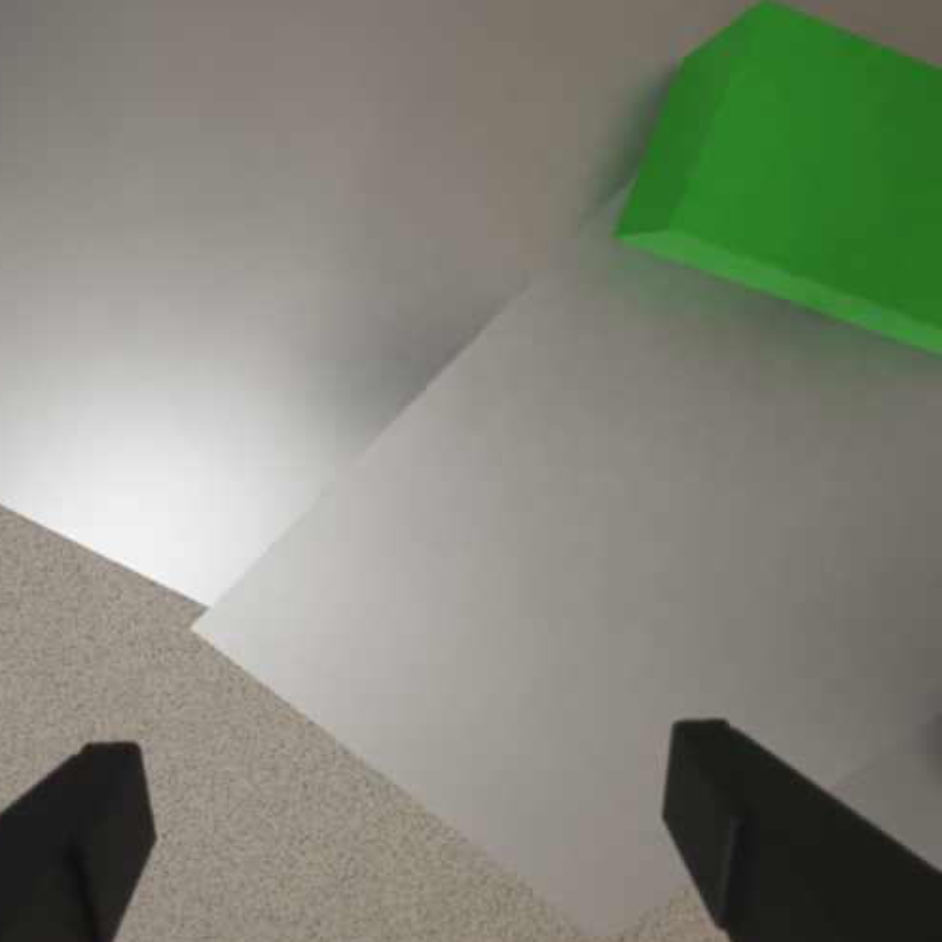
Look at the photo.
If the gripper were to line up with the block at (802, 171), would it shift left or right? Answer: Right
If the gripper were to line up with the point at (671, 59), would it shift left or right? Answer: Right
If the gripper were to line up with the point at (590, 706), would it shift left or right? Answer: Right
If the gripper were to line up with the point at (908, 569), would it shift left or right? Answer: Right
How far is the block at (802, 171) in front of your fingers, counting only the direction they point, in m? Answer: 0.072m
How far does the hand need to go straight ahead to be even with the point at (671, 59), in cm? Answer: 11.4cm
